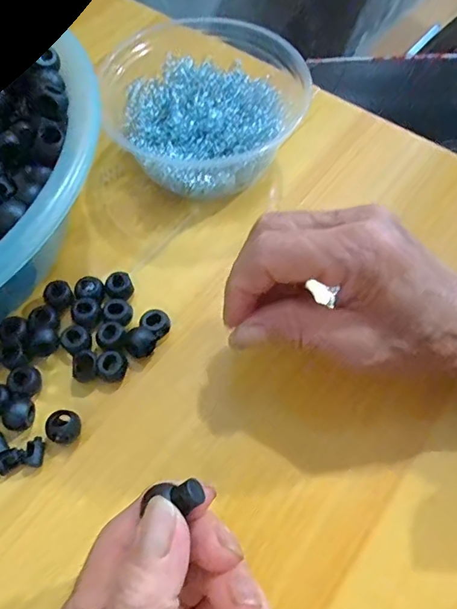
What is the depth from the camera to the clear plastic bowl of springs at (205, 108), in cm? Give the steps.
Opposite edges: (101, 95), (312, 95)
Actual size parallel to the image plane ≈ 14.8 cm
Size in pixels = 312 - 101 = 211 px
Focal length ≈ 470 px
Distance = focal length * actual size / size in pixels = 470 * 14.8 / 211 = 33.0 cm
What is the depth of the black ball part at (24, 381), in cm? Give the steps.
Opposite edges: (6, 381), (42, 381)
Actual size parallel to the image plane ≈ 2.0 cm
Size in pixels = 42 - 6 = 36 px
Distance = focal length * actual size / size in pixels = 470 * 2.0 / 36 = 26.1 cm
